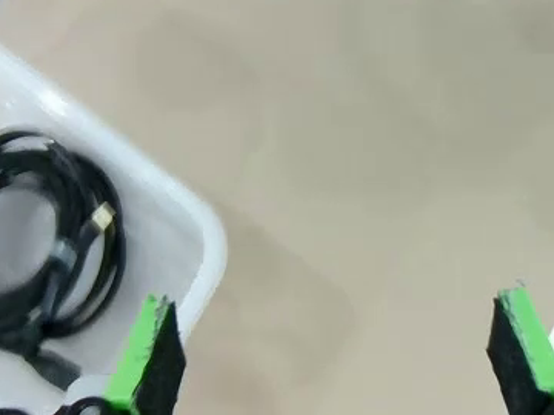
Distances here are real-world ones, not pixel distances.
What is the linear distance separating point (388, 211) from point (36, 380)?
1.011ft

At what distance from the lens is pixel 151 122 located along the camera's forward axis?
0.450 m

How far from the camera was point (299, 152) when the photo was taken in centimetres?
43.5

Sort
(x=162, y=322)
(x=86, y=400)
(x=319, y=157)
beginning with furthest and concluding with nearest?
(x=319, y=157)
(x=162, y=322)
(x=86, y=400)

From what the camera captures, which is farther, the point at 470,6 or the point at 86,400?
the point at 470,6

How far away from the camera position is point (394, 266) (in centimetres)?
41.3

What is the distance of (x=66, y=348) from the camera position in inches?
16.40

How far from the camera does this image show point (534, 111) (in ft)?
1.390

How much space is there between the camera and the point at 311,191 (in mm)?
429

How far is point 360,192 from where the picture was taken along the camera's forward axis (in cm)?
42.5

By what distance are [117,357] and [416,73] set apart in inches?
12.97

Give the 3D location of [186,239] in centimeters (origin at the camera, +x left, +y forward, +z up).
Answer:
(6.9, 42.4, -2.4)

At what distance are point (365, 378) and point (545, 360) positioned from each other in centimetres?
30.9

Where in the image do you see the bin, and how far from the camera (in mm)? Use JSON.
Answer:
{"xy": [46, 100], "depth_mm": 343}

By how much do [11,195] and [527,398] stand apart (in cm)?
43.8

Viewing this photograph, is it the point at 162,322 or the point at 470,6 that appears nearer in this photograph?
the point at 162,322

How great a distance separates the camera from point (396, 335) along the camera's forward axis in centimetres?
40.4

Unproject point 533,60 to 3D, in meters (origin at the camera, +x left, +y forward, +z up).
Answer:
(-0.218, 0.431, 0.124)
